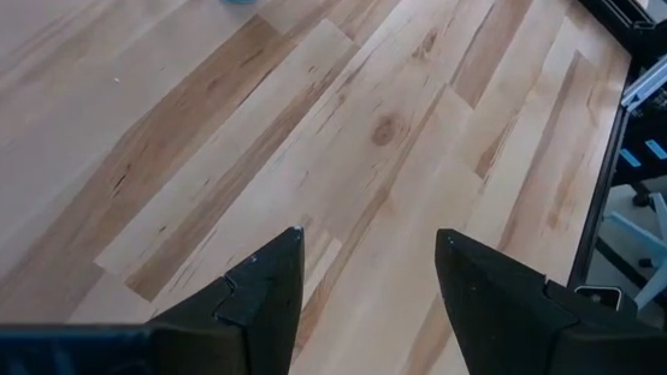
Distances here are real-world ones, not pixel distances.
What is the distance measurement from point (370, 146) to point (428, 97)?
0.307ft

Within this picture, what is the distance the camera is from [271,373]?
73 millimetres

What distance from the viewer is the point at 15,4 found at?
262 mm

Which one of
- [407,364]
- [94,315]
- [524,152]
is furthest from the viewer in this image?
[524,152]

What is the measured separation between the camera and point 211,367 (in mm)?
47

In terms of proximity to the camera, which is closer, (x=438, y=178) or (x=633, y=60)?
(x=438, y=178)

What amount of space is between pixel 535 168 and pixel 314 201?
0.886 ft

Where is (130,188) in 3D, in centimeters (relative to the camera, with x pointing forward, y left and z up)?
(26.3, 13.7, 0.0)

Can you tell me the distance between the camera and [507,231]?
0.393 meters

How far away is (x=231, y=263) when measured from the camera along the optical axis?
10.93 inches

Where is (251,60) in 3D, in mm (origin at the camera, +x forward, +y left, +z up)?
(324, 69, 106)

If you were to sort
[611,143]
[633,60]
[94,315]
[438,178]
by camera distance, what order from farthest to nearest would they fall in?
[633,60] → [611,143] → [438,178] → [94,315]

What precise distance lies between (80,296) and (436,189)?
29.2cm

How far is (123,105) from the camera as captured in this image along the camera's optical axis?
27.4 cm

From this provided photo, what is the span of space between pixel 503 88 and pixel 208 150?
13.44 inches

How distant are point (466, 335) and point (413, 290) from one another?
254mm

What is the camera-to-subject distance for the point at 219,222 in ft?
0.922

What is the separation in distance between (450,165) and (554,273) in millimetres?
162

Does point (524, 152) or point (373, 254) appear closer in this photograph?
point (373, 254)

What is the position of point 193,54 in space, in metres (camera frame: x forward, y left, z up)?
(0.305, 0.110, 0.105)

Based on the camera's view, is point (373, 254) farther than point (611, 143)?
No

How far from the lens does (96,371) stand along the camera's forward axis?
36 mm

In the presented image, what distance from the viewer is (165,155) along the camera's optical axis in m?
0.277
